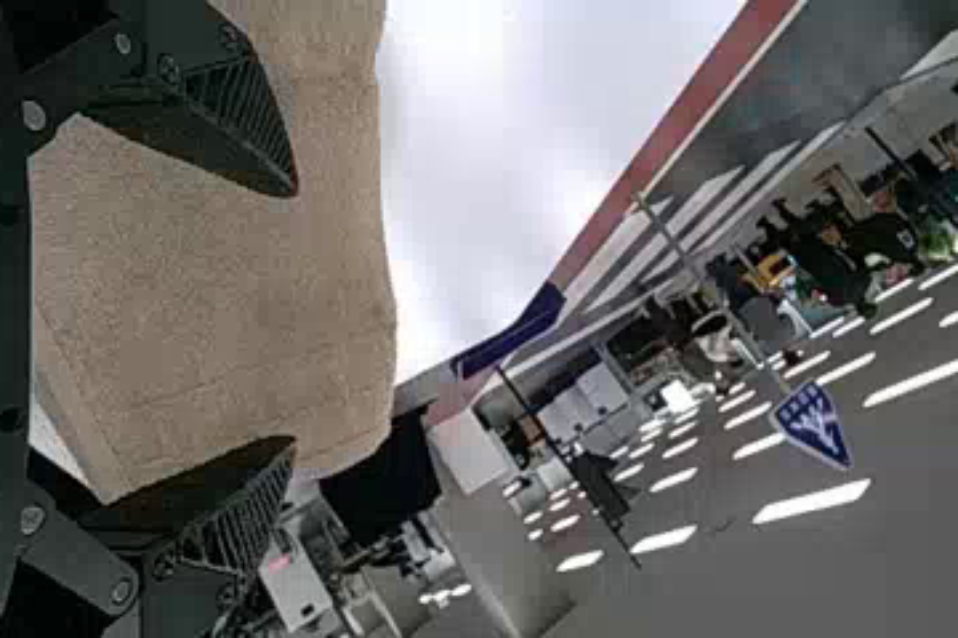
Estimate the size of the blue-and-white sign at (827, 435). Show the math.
Real size ≈ 48.3 cm
Endpoints: (787, 396), (853, 461)
Size in pixels = √((853 - 787)² + (461 - 396)²) = 93 px
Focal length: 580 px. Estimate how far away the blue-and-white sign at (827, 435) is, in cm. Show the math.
Depth = focal length × real size / size in pixels = 580 × 48.3 / 93 = 301.2 cm
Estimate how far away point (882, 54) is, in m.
4.32
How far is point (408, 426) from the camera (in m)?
4.63
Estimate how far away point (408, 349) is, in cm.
76.9
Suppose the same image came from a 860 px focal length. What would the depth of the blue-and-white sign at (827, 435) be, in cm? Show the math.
Depth = focal length × real size / size in pixels = 860 × 48.3 / 93 = 446.6 cm
